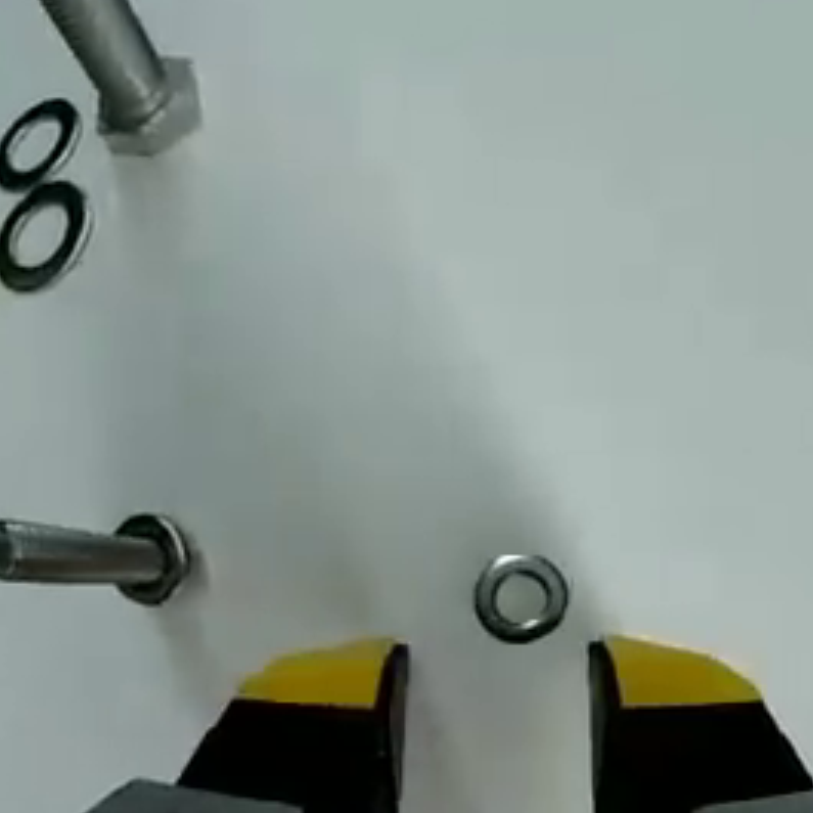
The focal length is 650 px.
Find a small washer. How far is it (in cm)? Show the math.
Pixel: (516, 566)
Edge pixels: (473, 599), (569, 599)
Apparent size = 569 − 473 = 96 px
Real size ≈ 2.1 cm
Depth = focal length × real size / apparent size = 650 × 2.1 / 96 = 14.2 cm
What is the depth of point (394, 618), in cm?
13.2
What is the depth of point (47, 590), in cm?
13.1
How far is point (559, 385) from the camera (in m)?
0.148
